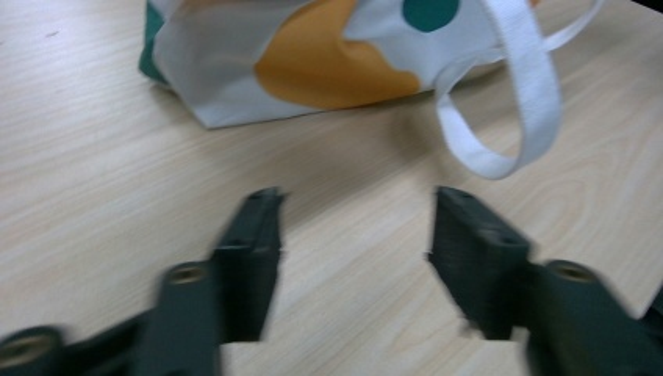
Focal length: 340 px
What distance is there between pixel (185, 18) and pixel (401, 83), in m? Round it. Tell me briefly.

The distance from pixel (185, 18) to pixel (401, 83) is 0.13 m.

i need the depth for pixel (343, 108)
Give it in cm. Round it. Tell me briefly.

From the lens, pixel (343, 108) is about 24 cm away.

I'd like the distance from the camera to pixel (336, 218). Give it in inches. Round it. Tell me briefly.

The z-distance from the camera to pixel (336, 218) is 7 in.

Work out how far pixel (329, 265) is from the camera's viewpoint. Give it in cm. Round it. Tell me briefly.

Pixel (329, 265) is at a depth of 17 cm.

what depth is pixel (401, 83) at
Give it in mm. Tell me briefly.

The estimated depth of pixel (401, 83) from the camera is 213 mm.

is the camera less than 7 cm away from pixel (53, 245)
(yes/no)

No

